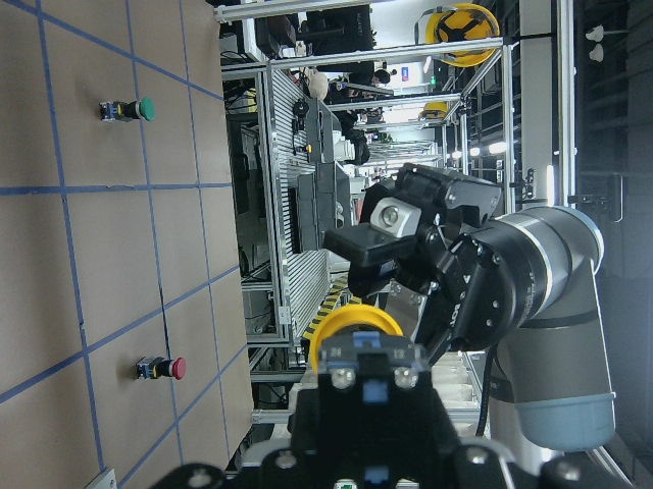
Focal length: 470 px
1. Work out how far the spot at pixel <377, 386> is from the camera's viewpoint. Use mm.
I'd say 121 millimetres.
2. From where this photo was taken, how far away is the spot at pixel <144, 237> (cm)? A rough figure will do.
About 88 centimetres.
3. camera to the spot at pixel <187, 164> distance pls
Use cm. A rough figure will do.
Around 108 centimetres.
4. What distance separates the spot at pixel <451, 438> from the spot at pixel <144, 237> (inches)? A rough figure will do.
It's about 33 inches.
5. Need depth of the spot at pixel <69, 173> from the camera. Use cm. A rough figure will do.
Around 69 centimetres.
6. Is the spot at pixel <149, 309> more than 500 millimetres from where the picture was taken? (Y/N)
Y.
